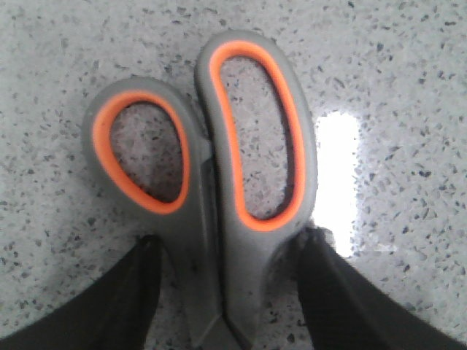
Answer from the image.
Q1. How far away from the fingertips is the scissors at column 222, row 248? Answer in a sentence.
A1. The gap is 6 mm.

